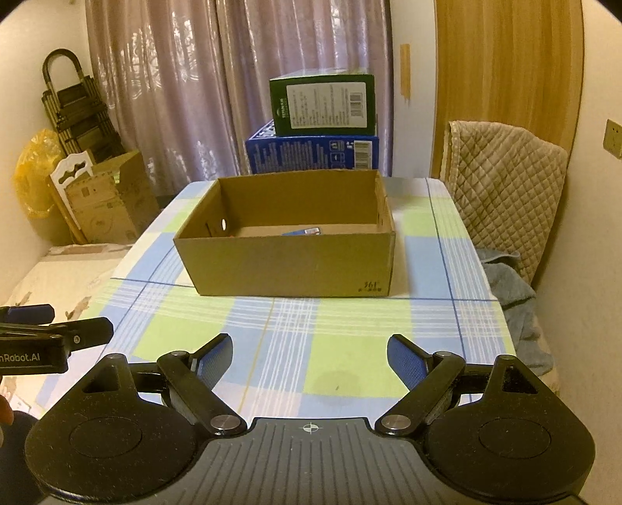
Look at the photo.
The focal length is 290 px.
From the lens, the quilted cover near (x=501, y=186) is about 26.3 inches away.
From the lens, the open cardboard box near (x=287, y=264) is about 17.0 inches away.
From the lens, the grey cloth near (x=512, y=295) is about 26.1 inches away.
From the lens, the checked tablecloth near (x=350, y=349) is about 15.7 inches away.
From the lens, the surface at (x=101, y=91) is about 53.7 inches away.
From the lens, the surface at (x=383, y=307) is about 17.8 inches away.
